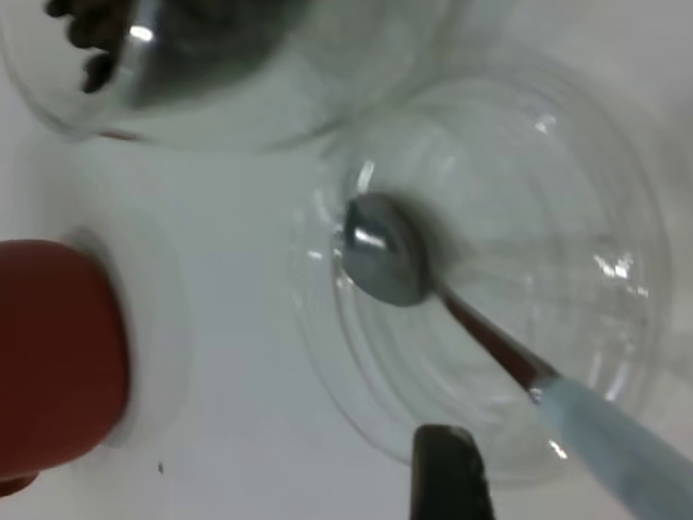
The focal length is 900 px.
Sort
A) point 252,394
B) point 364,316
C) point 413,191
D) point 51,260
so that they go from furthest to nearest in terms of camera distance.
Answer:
point 51,260, point 252,394, point 364,316, point 413,191

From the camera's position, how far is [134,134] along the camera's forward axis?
0.327m

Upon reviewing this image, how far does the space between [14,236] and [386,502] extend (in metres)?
0.285

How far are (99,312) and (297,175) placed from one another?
0.443 feet

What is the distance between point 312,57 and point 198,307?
10.6cm

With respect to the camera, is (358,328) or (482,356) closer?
(482,356)

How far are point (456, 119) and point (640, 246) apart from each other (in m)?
0.051

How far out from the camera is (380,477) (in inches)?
9.42

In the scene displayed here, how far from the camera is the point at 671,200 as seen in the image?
0.534 ft

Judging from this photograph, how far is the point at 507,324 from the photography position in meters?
0.197

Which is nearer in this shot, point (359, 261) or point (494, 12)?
point (494, 12)

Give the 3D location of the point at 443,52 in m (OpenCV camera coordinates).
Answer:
(0.021, -0.046, 0.200)

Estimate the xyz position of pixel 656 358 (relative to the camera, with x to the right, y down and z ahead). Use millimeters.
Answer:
(56, 18, 170)

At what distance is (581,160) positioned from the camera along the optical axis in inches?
6.93

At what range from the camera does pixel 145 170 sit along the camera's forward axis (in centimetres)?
32.4

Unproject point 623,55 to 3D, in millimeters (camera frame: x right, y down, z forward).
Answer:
(49, -37, 166)

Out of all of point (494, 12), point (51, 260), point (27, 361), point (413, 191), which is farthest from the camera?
point (51, 260)

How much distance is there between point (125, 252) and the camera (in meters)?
0.346

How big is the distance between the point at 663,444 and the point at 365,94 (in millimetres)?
108

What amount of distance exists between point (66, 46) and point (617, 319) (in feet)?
0.434

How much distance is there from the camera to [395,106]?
0.704 feet

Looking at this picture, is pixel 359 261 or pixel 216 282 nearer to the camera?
pixel 359 261

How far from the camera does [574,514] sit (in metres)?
0.190
